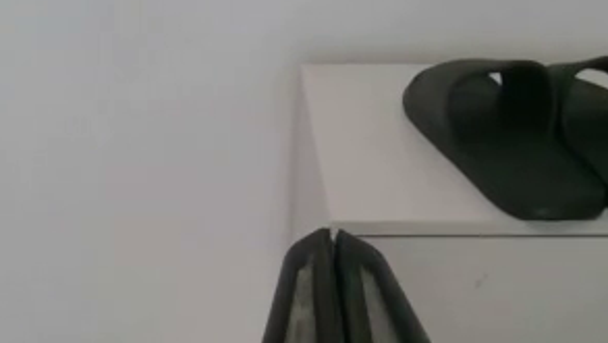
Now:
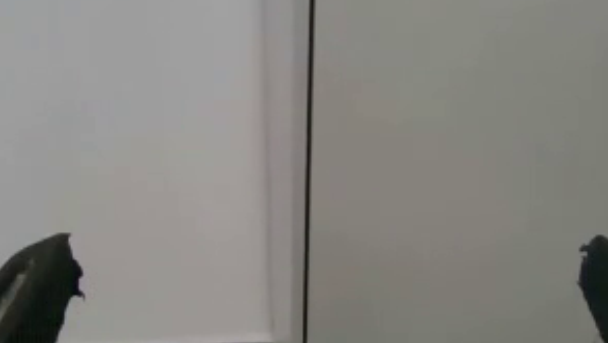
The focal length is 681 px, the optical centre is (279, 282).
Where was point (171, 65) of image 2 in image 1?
[205, 332]
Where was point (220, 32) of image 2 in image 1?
[249, 311]
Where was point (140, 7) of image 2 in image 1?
[182, 293]
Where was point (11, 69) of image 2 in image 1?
[69, 332]
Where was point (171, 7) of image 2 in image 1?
[208, 294]
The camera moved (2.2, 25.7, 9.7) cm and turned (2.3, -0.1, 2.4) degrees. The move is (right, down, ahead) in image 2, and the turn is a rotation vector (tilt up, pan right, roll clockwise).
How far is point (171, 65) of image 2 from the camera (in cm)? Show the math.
In image 1: (205, 332)
Lens distortion: small
With the camera's turn undone = (205, 332) rotated by (-2.3, 0.1, -2.4) degrees = (209, 363)
Disparity in y = 363 - 65 = 298 px
Pixels from centre = 363 - 282 = 81 px
Depth = (focal length × move down - pixels from centre × move ahead) / disparity = (681 × 25.7 - 81 × 9.7) / 298 = (17501.7 - 785.7) / 298 = 16716 / 298 = 56.1 cm
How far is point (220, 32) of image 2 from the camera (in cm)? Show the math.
In image 1: (249, 311)
Lens distortion: small
With the camera's turn undone = (249, 311) rotated by (-2.3, 0.1, -2.4) degrees = (252, 340)
Disparity in y = 340 - 32 = 308 px
Pixels from centre = 340 - 282 = 58 px
Depth = (focal length × move down - pixels from centre × move ahead) / disparity = (681 × 25.7 - 58 × 9.7) / 308 = (17501.7 - 562.6) / 308 = 16939.1 / 308 = 55.0 cm
